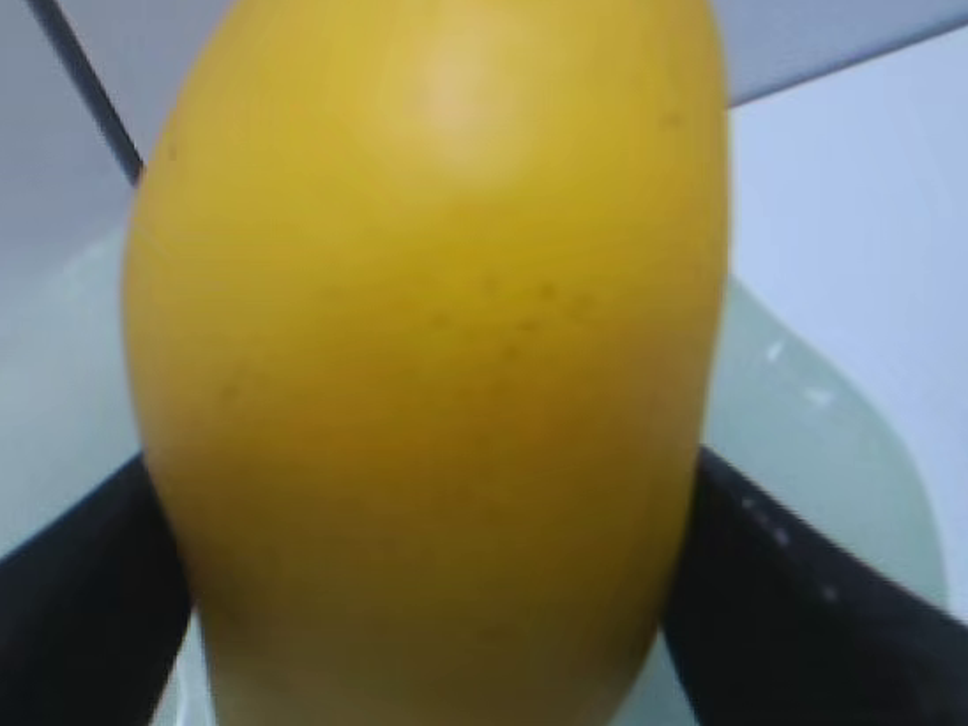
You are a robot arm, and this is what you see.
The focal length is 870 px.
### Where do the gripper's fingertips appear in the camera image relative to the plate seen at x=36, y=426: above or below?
Below

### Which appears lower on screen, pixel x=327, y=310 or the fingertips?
The fingertips

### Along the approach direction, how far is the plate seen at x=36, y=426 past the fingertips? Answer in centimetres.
Roughly 6.6cm

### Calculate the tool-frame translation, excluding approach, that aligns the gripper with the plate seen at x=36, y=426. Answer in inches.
Left: 3.3in / down: 0.9in

